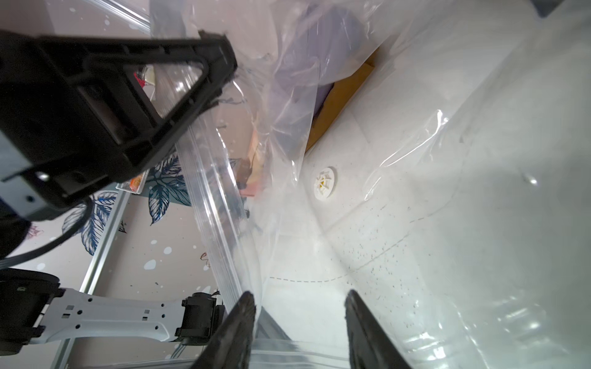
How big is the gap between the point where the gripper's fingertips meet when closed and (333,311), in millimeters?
221

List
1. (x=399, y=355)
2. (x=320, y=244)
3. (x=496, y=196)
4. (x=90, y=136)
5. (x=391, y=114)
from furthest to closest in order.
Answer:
(x=320, y=244) > (x=391, y=114) > (x=496, y=196) > (x=90, y=136) > (x=399, y=355)

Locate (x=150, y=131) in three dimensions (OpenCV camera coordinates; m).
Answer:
(-0.080, -0.026, 0.114)

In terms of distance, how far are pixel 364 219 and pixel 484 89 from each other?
17.3cm

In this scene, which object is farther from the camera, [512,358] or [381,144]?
[381,144]

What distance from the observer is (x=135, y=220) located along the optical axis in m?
0.684

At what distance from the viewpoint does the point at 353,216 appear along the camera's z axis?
0.958 feet

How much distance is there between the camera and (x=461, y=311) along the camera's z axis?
0.166 metres

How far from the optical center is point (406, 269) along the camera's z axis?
8.35 inches

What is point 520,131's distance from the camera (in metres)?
0.163

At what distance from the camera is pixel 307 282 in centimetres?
33.7

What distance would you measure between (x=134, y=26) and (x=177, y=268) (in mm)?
804

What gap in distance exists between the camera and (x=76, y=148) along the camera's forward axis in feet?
0.344

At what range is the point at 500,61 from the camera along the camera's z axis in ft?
0.609

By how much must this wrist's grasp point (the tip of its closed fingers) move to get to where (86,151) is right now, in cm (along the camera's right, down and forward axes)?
(-11.1, -6.6, 1.3)

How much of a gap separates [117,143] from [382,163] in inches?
10.34

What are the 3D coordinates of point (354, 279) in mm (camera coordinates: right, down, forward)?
(74, 116, 264)

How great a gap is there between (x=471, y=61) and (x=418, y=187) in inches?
4.99

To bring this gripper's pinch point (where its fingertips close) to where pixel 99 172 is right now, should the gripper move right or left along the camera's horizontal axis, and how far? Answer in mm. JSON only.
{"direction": "left", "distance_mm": 106}

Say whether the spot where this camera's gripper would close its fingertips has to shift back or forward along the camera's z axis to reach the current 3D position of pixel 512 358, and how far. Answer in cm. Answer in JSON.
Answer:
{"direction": "forward", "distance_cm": 4.3}

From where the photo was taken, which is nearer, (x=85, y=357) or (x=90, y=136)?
(x=90, y=136)

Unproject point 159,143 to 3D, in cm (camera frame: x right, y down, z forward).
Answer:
(-7.5, -2.0, 11.4)

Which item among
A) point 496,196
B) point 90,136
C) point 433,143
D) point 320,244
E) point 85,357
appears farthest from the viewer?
point 85,357

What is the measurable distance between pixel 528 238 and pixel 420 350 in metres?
0.121

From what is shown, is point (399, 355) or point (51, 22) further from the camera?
point (51, 22)

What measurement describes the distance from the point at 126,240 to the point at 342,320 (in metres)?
0.731

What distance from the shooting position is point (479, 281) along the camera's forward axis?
16.2 centimetres
